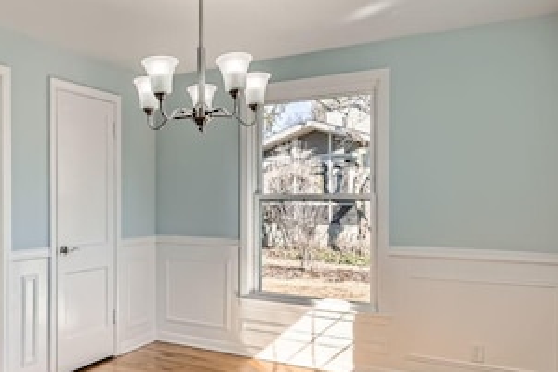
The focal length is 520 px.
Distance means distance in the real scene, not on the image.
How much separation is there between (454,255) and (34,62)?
324 cm

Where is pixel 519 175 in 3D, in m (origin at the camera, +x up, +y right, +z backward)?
(0.05, 1.51, -3.72)

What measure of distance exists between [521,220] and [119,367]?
3.07 meters

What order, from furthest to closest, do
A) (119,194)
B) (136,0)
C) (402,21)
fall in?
1. (119,194)
2. (402,21)
3. (136,0)

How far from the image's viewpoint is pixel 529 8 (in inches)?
140

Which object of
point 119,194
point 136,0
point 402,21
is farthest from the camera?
point 119,194

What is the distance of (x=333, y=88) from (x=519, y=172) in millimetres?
1398

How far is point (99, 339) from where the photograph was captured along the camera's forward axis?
4073 millimetres

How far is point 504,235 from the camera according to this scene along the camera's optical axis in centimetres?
374

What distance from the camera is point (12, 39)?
3.36 metres

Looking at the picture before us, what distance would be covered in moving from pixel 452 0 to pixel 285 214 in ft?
6.40

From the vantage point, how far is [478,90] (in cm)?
383

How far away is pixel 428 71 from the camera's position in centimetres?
395

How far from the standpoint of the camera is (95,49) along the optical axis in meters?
3.88

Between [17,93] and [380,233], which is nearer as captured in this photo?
[17,93]

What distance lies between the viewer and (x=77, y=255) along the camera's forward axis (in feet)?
12.7

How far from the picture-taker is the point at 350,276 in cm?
419

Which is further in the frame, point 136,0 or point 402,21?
point 402,21

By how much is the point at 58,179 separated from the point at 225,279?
1.66 metres

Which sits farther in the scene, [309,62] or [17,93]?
[309,62]

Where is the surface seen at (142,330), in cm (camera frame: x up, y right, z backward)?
(-133, -127, -459)

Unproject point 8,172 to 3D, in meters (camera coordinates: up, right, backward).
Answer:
(0.10, -1.82, -3.26)

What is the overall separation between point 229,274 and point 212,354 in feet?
2.33
